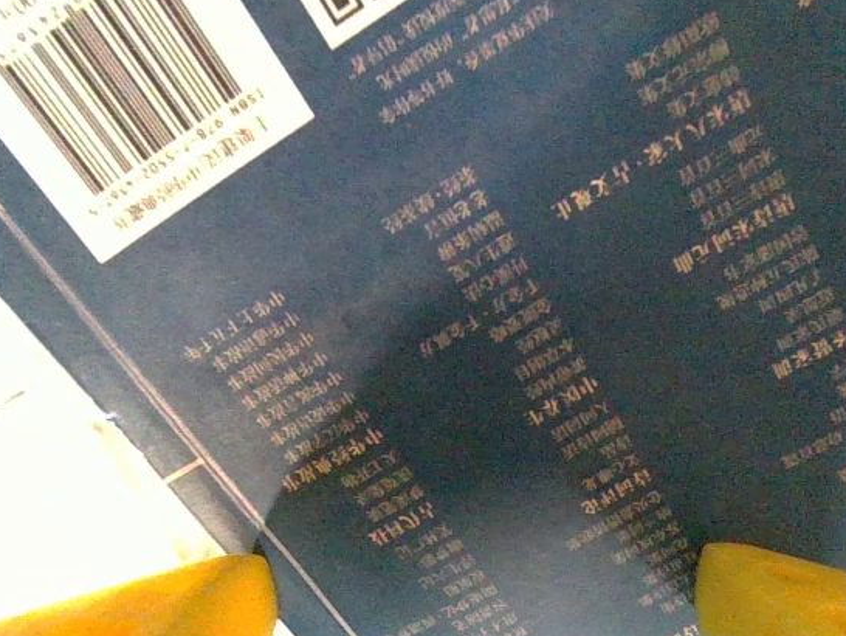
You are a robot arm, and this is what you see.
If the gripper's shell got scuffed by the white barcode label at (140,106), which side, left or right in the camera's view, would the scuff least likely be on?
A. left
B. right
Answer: B
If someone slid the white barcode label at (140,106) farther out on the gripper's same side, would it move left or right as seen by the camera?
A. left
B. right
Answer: A
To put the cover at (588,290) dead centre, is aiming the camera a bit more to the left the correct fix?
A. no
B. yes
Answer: A
